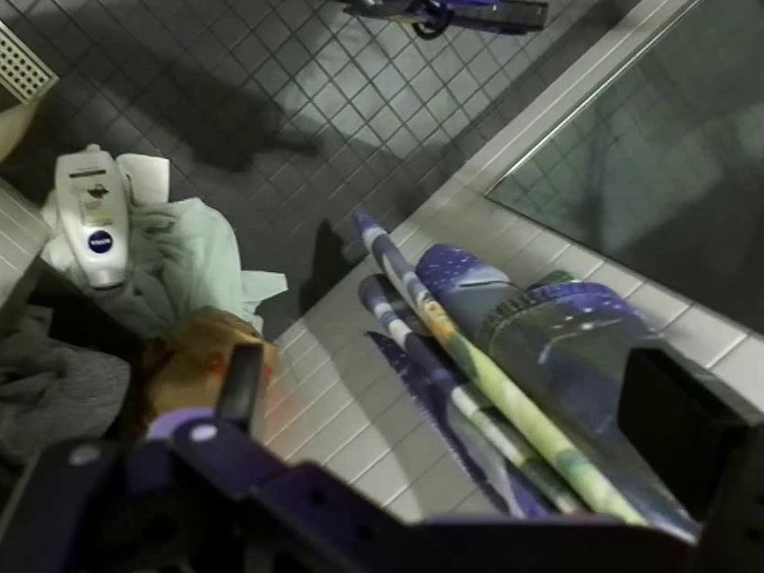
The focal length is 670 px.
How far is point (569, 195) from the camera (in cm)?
128.8
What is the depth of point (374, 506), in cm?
9.0
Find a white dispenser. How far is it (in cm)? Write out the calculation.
Pixel: (89, 181)
Opposite edges: (85, 150), (103, 288)
Span in pixels = sqrt((103 - 85)^2 + (288 - 150)^2) = 139 px
True span ≈ 23.0 cm
Distance = focal length * true span / span in pixels = 670 * 23.0 / 139 = 110.9 cm
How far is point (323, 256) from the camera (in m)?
1.29
